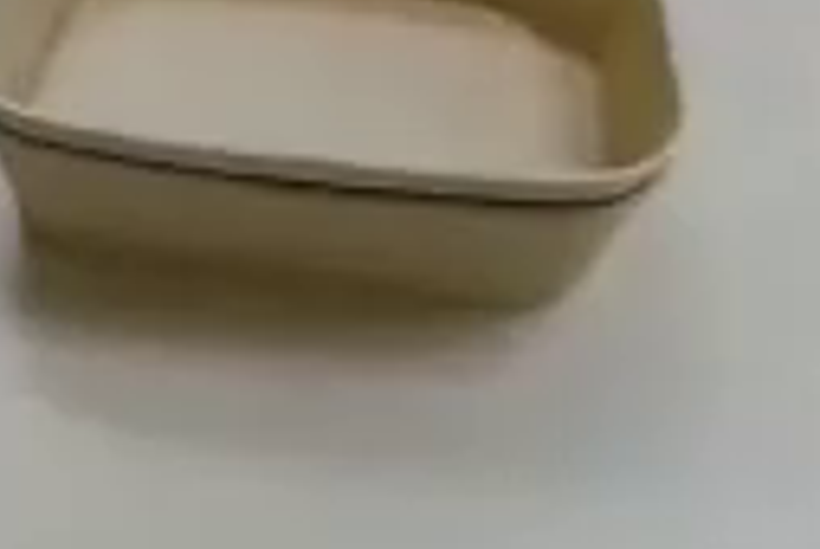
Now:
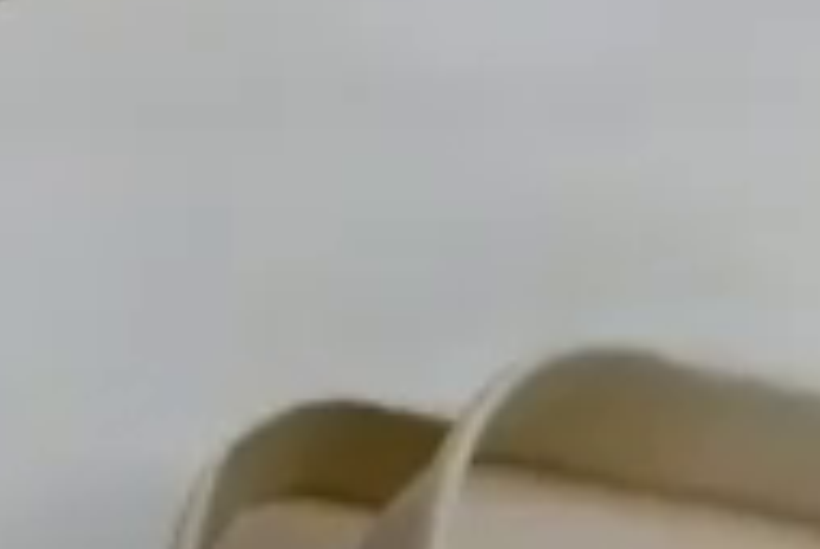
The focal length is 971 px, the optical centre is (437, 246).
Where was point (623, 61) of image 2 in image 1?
out of view
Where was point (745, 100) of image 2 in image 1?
out of view
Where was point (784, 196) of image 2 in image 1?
out of view
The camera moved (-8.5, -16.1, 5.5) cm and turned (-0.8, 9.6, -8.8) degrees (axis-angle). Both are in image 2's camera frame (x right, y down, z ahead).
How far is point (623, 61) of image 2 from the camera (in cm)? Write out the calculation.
Same point in image 1: out of view, so can't triangulate
Depth by eye ~ 38.2 cm
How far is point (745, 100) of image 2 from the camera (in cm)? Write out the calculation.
Same point in image 1: out of view, so can't triangulate
Depth by eye ~ 40.2 cm
